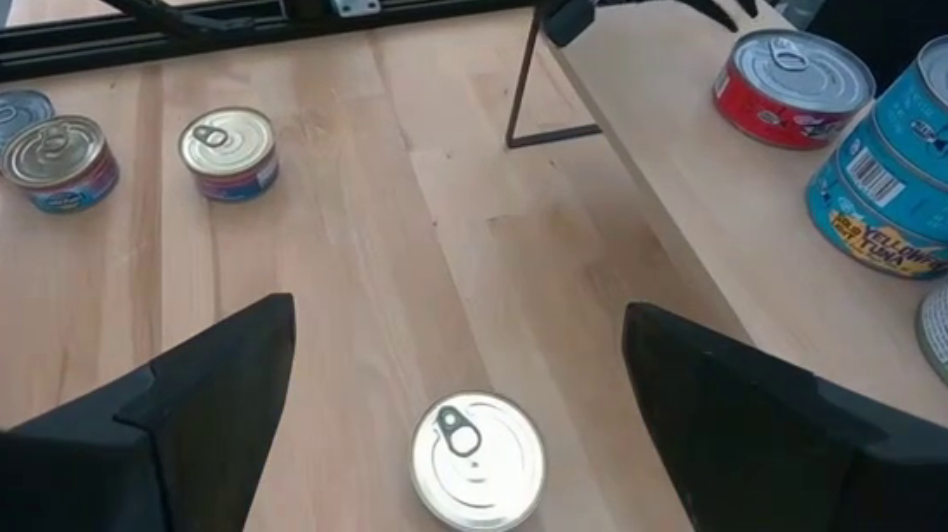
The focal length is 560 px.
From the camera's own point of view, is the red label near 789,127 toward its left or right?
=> Right
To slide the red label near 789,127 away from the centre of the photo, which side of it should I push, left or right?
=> Left
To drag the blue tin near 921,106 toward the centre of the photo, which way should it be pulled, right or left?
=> Left
